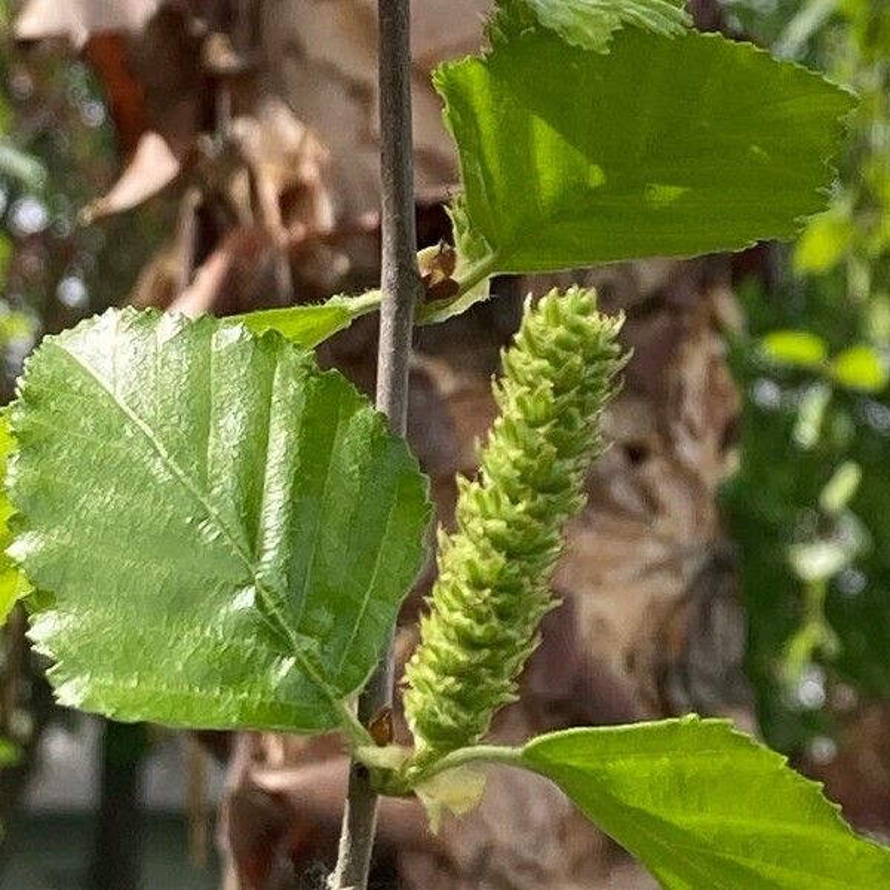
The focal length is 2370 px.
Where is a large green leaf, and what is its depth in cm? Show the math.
Location: (208, 524)
Edge pixels: (57, 337), (344, 696)
Size in the image = √((344 - 57)² + (696 - 337)²) = 460 px
Real size ≈ 3.0 cm
Distance from the camera = focal length · real size / size in the image = 2370 · 3.0 / 460 = 15.5 cm
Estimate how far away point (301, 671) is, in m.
0.153
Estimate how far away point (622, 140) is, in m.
0.167
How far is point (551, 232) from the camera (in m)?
0.168
